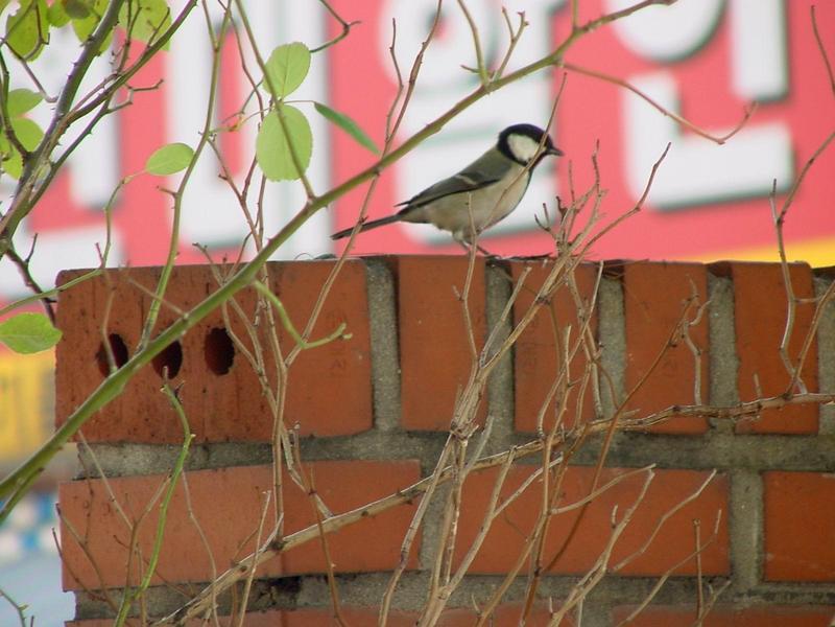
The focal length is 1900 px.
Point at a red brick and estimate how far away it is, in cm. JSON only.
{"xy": [232, 520], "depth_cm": 100.6}
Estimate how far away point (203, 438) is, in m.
1.016
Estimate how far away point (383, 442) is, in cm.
102.1
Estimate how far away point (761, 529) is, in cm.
103.8
